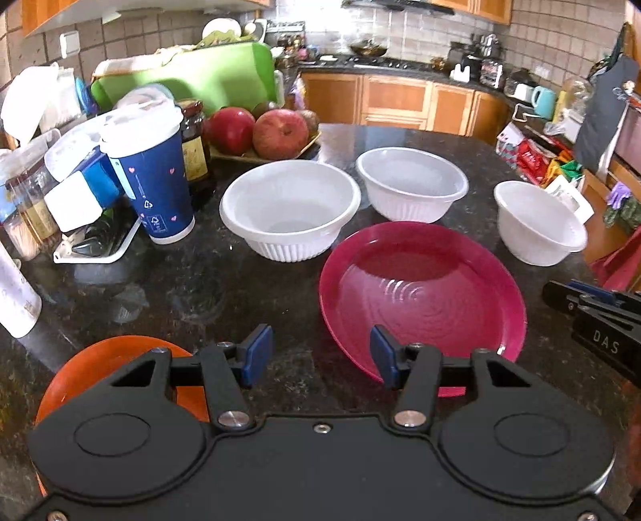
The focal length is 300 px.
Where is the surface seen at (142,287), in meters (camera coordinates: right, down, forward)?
(-0.185, 0.027, 0.264)

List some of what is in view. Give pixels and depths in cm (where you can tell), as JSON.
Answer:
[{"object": "magenta plate", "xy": [425, 293], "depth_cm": 26.3}, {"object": "orange plate", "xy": [112, 363]}, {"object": "blue paper cup", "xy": [150, 180], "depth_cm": 24.6}]

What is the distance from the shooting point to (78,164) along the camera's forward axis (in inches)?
9.64

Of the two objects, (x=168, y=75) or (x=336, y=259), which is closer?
(x=336, y=259)

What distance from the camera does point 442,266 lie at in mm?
286

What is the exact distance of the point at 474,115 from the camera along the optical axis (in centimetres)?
222.4

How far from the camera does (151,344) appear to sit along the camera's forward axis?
19.2 centimetres

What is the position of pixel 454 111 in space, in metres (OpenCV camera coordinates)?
(1.146, -1.328, 2.230)

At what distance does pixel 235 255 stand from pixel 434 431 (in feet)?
0.897

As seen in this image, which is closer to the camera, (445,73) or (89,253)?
(89,253)

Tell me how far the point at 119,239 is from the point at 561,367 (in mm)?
480

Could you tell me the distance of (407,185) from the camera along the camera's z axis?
36.6 cm

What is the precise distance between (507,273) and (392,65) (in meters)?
2.575

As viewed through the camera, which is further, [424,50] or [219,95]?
[424,50]

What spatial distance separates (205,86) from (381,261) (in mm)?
499

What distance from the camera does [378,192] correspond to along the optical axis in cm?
29.6

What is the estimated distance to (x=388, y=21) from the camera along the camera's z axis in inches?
83.16

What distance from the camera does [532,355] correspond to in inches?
8.38
